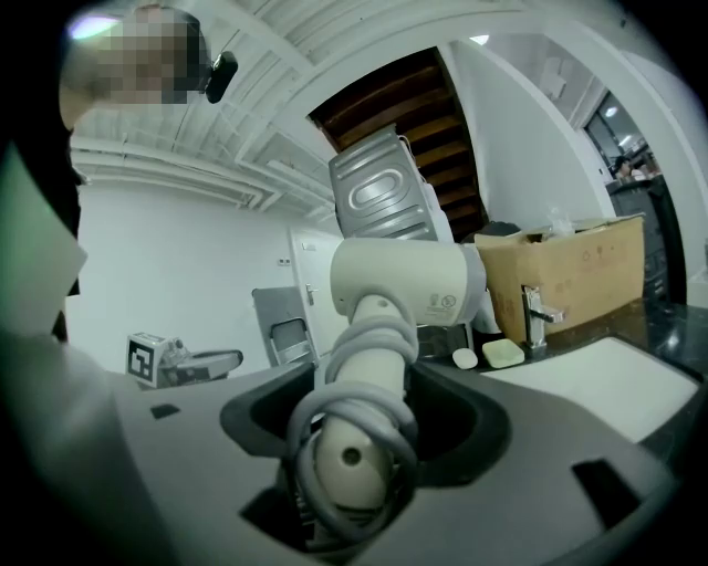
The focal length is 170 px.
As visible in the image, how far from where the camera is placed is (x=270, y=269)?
2.055 m

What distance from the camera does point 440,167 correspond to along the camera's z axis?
159.5 cm

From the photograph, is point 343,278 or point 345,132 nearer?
point 343,278

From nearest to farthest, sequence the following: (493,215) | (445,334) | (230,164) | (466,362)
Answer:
(466,362) → (445,334) → (230,164) → (493,215)

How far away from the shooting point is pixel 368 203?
2.760 feet

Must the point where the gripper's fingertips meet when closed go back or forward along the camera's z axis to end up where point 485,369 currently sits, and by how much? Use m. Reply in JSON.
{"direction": "forward", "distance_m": 0.218}

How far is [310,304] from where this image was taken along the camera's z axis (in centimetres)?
250.2

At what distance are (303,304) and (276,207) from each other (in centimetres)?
160.6

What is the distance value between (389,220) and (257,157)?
71.95 inches

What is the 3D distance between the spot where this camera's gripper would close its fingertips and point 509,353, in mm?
469

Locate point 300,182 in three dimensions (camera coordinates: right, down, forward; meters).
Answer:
(-0.794, -1.294, 1.926)

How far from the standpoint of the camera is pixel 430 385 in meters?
0.078

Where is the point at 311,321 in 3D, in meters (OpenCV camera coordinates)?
(-0.750, 0.601, 2.427)

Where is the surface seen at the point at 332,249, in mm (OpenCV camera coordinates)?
(-586, -663, 3354)

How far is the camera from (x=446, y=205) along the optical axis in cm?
195.9

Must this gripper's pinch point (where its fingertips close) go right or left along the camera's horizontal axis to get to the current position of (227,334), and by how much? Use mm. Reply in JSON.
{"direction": "left", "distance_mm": 1345}

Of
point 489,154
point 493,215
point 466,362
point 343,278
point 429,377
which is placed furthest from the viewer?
point 493,215

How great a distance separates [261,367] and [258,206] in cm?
207.6

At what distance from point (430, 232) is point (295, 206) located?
8.590 ft

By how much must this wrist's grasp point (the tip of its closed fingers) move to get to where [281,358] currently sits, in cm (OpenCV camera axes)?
(-86.3, 79.4, 152.2)

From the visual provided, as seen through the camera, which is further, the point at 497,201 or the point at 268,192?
the point at 268,192

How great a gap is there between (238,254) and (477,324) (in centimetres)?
256.3

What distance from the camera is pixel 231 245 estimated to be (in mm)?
1642

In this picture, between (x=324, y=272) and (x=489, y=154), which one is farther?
(x=324, y=272)

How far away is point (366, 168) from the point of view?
0.832 m

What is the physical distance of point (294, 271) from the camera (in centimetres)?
240.8

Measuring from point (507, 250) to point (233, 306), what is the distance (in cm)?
217.5
